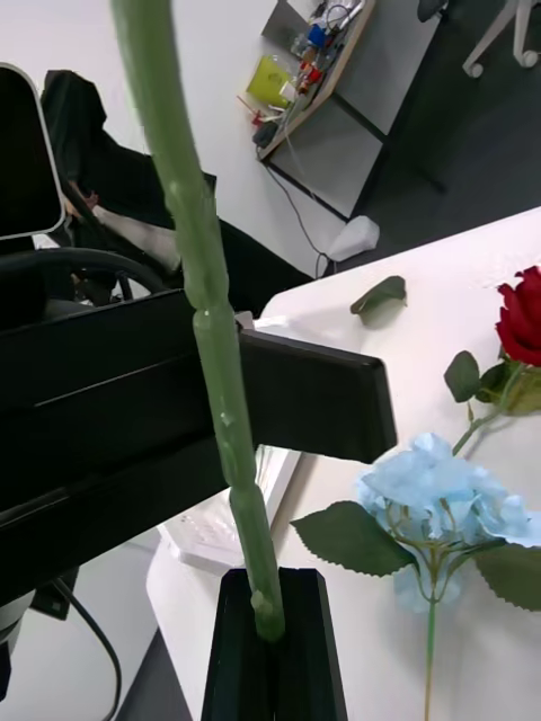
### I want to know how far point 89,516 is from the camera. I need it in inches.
I'd say 4.2 inches.

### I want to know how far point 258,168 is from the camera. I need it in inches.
I'd say 95.6 inches.

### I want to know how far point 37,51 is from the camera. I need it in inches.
I'd say 74.8 inches.

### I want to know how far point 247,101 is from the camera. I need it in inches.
I'd say 91.7 inches.

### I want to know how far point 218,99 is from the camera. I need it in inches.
I'd say 89.6 inches.

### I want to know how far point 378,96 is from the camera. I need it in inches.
I'd say 104.6 inches.

